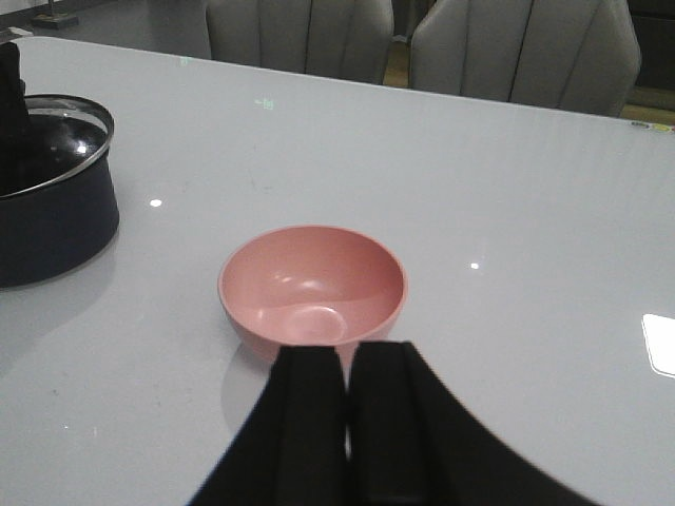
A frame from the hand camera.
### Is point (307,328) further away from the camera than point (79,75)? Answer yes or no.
no

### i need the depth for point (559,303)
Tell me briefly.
It's roughly 17.6 inches from the lens.

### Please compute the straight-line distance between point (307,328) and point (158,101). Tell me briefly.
Roughly 20.8 inches.

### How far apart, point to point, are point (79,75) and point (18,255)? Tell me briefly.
approx 21.8 inches

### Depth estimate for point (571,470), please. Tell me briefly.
Roughly 12.6 inches from the viewpoint.

